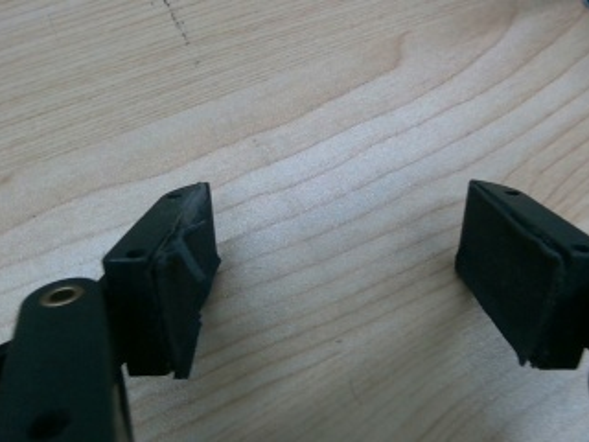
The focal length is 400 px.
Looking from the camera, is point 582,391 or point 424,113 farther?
point 424,113

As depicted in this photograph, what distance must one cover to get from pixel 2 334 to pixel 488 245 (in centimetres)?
12.2

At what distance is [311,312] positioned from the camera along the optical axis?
0.346 feet

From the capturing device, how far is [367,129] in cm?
13.1

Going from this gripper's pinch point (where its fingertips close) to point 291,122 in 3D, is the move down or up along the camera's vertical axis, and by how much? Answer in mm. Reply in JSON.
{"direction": "up", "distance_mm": 35}

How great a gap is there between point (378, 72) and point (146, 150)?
84 mm

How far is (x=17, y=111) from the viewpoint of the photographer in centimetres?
13.7

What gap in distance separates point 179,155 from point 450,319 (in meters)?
0.093

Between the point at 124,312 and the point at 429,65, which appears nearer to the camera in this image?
the point at 124,312

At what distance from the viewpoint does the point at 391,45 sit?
0.483 feet

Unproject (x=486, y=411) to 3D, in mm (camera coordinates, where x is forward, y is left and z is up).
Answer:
(93, -46, -46)

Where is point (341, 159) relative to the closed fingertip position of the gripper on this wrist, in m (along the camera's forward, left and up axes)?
(0.015, 0.000, 0.022)

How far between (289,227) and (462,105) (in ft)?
0.244

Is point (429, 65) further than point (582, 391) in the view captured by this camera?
Yes

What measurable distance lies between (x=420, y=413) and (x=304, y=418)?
0.090 ft

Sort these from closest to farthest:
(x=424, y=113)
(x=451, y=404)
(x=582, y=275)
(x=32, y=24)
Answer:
(x=582, y=275) → (x=451, y=404) → (x=424, y=113) → (x=32, y=24)

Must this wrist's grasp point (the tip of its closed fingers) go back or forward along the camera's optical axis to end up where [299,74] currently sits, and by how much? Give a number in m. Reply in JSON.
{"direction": "forward", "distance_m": 0.031}

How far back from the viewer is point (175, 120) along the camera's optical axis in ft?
0.439

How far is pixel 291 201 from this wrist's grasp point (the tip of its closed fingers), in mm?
20

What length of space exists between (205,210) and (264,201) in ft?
0.097

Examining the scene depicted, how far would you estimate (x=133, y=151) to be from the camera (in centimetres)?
12.9

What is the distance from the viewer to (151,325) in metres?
0.070

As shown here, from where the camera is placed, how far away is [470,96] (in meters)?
0.136

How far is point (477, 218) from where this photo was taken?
0.090 m

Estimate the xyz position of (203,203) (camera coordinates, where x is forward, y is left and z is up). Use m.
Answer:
(0.093, 0.021, 0.004)

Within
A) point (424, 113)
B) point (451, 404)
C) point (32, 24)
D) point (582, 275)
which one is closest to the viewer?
point (582, 275)

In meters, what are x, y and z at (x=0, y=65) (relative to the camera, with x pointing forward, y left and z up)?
(0.146, 0.104, 0.055)
